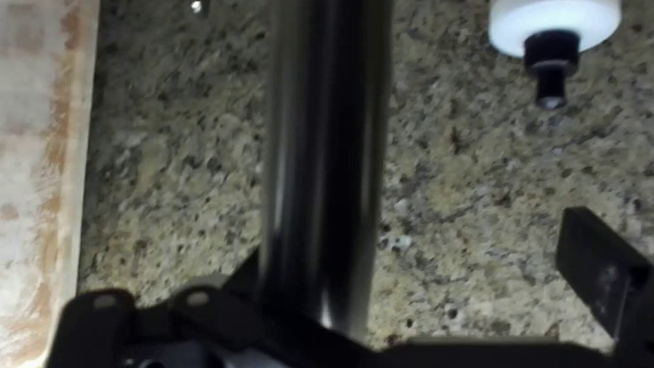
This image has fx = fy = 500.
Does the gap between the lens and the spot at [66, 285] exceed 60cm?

No

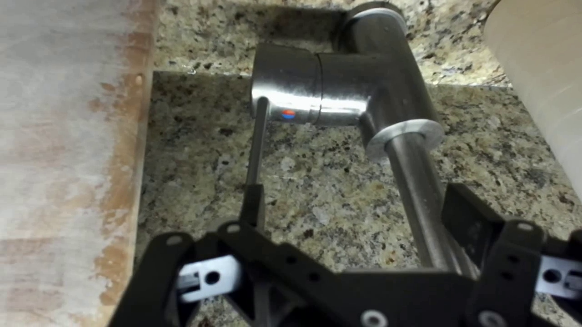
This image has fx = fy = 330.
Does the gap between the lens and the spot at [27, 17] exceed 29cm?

No

